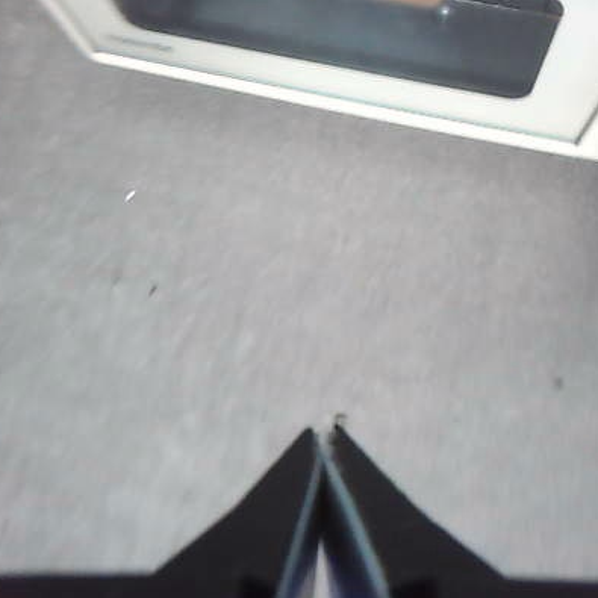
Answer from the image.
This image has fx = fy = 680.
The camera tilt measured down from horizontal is 78 degrees.
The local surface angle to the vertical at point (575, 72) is 2 degrees.
